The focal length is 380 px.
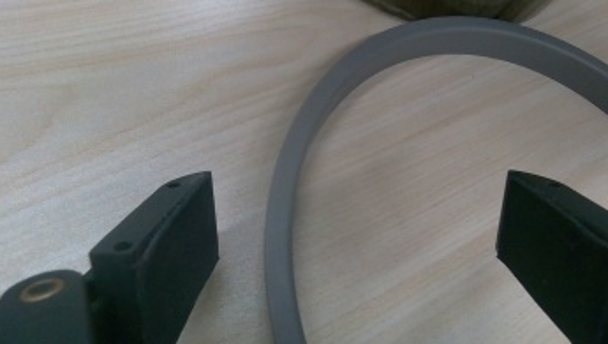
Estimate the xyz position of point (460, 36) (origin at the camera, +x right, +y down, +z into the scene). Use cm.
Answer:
(7.1, -6.2, 17.0)

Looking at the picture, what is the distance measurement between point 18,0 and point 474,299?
0.194 meters

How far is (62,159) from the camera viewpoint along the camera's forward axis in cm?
12.2

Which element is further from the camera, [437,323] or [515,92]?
[515,92]

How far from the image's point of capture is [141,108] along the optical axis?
13.4cm

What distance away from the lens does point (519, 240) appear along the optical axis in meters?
0.090

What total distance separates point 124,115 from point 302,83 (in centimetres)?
6.6

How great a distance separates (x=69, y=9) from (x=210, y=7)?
51 millimetres

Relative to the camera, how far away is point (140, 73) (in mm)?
140

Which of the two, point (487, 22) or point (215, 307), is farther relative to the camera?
point (487, 22)

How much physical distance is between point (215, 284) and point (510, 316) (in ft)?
0.334

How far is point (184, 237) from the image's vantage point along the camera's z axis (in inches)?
3.18

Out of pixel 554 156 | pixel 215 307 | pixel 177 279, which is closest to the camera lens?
pixel 177 279

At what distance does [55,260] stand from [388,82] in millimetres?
134

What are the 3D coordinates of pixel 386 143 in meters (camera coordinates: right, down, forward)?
(0.033, -0.011, 0.150)

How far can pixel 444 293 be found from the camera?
0.130 m

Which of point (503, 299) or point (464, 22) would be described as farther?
point (464, 22)

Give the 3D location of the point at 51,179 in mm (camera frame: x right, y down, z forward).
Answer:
(-76, 2, 119)

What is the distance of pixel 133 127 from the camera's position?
13.1cm

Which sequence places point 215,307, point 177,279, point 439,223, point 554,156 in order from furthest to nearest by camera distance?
point 554,156 → point 439,223 → point 215,307 → point 177,279

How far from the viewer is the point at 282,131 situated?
0.142 m

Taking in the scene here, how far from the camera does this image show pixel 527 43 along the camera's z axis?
0.174m

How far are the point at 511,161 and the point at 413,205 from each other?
55mm
